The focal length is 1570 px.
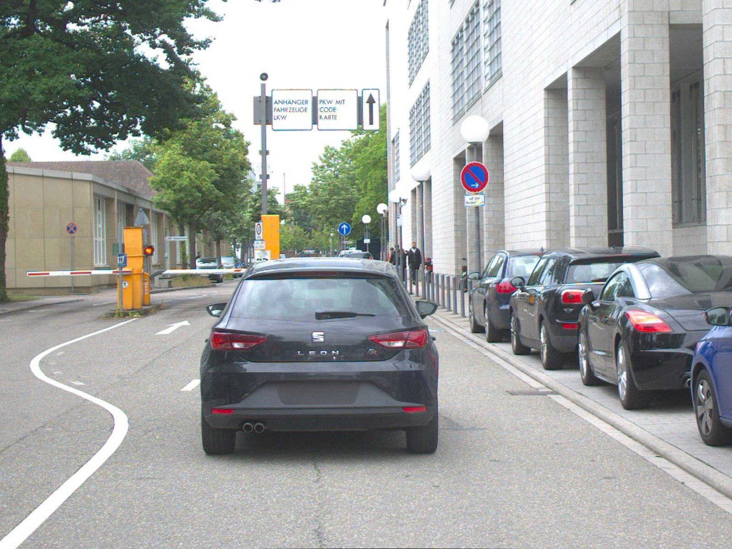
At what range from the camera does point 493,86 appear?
4802 cm

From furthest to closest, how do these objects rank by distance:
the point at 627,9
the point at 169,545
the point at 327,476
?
the point at 627,9 > the point at 327,476 > the point at 169,545

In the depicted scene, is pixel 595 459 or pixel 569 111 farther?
pixel 569 111

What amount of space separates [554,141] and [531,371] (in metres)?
15.2

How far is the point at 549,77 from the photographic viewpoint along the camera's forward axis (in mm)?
34933

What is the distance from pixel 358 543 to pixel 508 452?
3.91 meters

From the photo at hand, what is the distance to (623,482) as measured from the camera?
408 inches

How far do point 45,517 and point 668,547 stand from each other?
3.49m

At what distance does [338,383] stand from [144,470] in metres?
1.56

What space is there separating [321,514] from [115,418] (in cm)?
555

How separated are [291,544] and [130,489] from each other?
7.22 ft

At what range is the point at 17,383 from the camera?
18.4 metres

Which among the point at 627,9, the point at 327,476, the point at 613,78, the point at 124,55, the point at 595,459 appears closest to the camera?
the point at 327,476

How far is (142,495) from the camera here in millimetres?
9752

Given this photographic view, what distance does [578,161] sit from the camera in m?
33.6

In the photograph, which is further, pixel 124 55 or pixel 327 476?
pixel 124 55

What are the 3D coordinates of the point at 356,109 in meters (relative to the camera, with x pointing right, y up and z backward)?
(-0.24, 4.14, -39.50)

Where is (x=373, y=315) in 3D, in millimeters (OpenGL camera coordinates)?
(51, -274, -10587)

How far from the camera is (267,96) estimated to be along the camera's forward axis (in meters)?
39.5

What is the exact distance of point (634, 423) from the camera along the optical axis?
13.4 metres

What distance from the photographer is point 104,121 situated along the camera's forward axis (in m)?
54.8

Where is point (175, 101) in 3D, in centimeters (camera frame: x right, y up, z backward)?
(-626, 565, -5161)

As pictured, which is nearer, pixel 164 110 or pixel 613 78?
pixel 613 78
